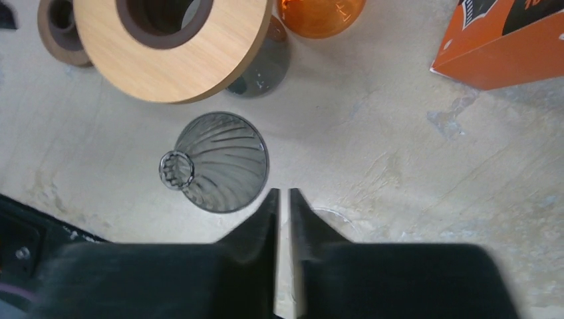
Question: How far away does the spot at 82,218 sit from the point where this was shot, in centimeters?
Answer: Roughly 35.2 cm

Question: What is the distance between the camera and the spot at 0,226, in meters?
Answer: Roughly 0.364 m

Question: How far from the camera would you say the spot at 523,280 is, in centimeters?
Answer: Roughly 26.2 cm

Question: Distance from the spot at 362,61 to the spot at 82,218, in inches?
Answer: Roughly 14.7 in

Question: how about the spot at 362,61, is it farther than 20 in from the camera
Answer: No

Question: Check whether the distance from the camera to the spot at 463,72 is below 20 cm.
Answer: No

